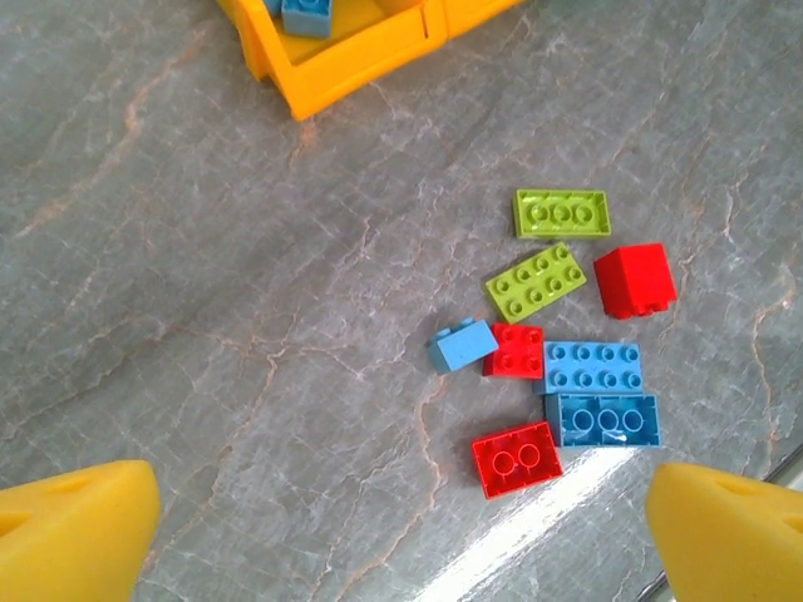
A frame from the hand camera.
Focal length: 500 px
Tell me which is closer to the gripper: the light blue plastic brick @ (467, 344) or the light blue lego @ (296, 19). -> The light blue plastic brick.
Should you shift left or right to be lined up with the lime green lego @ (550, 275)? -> Right.
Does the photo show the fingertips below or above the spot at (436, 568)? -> Above.
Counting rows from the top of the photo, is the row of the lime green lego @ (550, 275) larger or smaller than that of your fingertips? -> Smaller.
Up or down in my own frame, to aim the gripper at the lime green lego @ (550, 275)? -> Down.
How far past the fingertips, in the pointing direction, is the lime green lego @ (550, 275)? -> 23.1 centimeters.
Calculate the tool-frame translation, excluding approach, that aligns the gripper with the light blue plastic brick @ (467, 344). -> Right by 3.7 centimeters and down by 7.3 centimeters.
